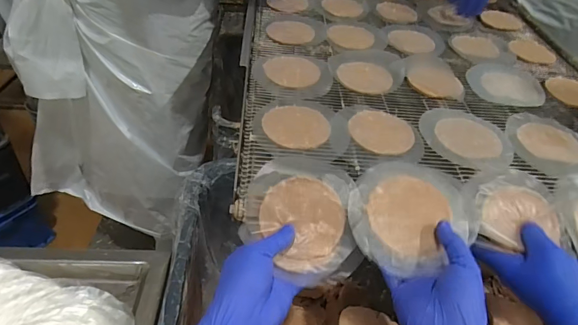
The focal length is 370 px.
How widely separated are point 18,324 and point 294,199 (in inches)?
13.94

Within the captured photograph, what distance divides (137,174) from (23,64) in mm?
308

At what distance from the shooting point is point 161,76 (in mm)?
726

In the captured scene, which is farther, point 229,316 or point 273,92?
point 273,92

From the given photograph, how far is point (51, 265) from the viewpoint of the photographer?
1.712 feet

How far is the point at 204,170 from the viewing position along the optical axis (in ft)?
2.180

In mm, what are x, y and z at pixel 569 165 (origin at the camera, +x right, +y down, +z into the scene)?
(361, 4, 482)

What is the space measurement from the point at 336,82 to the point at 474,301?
0.365 m

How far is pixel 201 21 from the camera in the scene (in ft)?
2.465

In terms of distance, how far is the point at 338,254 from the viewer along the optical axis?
37.9 centimetres

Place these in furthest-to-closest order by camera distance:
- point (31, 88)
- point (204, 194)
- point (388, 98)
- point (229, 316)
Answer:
point (31, 88), point (204, 194), point (388, 98), point (229, 316)

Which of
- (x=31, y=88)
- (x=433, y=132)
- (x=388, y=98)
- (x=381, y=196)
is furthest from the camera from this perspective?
(x=31, y=88)

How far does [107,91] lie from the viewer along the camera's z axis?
76.4 cm

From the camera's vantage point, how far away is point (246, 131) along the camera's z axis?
0.473m

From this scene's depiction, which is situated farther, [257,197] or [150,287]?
[150,287]

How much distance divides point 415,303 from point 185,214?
1.243ft

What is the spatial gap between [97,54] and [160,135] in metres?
0.198

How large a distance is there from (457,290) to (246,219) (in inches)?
8.01

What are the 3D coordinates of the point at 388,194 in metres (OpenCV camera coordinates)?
(0.104, 0.034, 0.392)

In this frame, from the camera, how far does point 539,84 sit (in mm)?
614

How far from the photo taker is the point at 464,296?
308mm

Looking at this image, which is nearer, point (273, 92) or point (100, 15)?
point (273, 92)

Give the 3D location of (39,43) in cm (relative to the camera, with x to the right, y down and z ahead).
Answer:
(-45.6, -21.7, 68.6)
